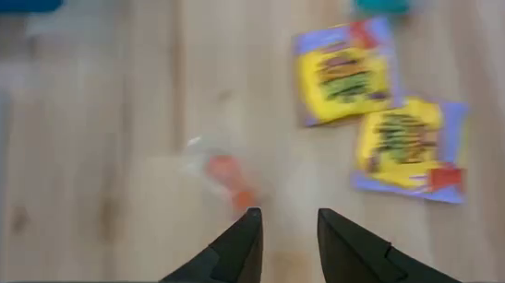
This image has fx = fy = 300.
Determine the physical width of the yellow candy packet located at (346, 59). (in cm) Roughly is fine. Just the number. 8
